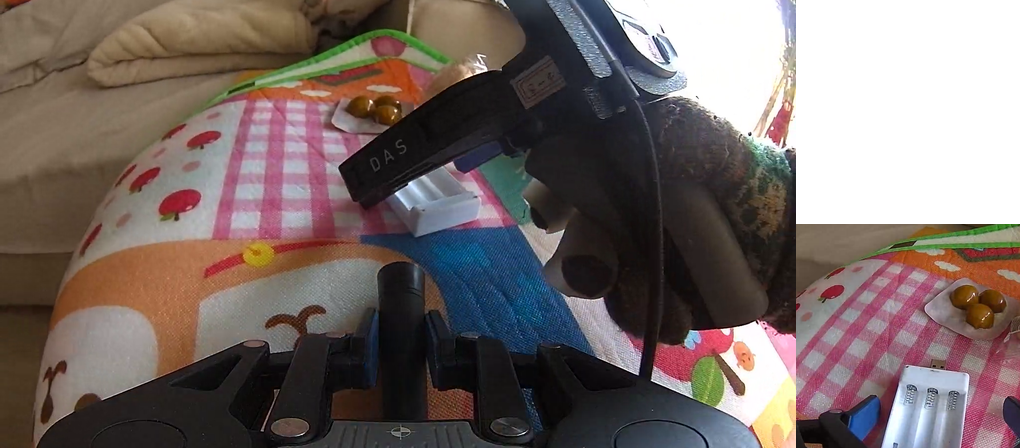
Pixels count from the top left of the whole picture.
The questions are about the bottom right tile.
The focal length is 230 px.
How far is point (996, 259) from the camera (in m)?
0.280
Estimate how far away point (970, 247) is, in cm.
29.2
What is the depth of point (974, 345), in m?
0.195
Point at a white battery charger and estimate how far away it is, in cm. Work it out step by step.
Location: (926, 414)
Edges: (890, 412), (964, 422)
Size in pixels = √((964 − 890)² + (422 − 412)²) = 75 px
True size ≈ 4.8 cm
Distance = focal length × true size ÷ size in pixels = 230 × 4.8 ÷ 75 = 14.7 cm
